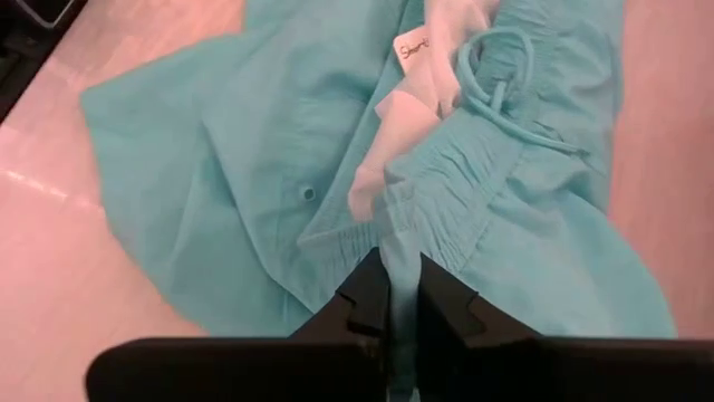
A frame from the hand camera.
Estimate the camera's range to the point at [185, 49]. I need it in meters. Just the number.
0.261
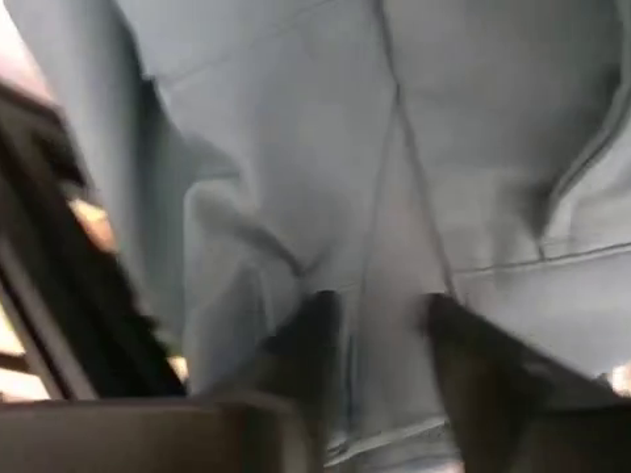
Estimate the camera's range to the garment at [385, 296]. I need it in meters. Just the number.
0.108
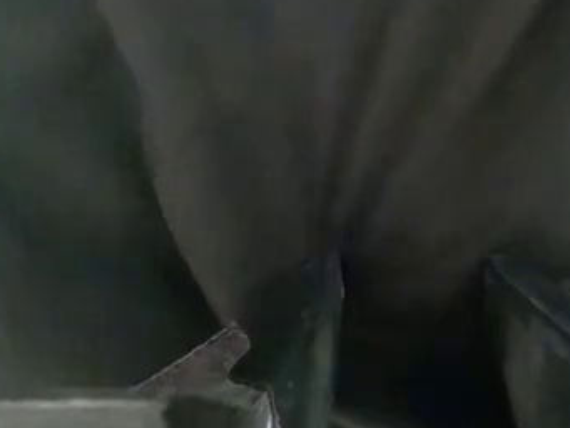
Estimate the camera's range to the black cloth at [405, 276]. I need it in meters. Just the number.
0.109
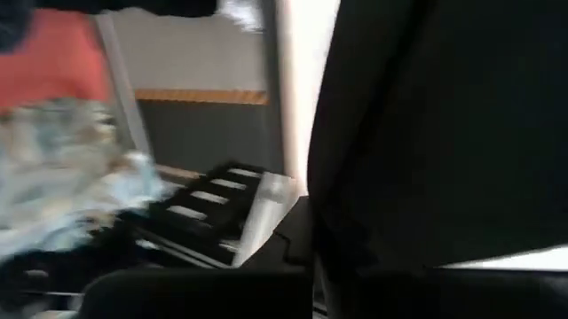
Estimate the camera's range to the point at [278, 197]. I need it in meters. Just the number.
0.239
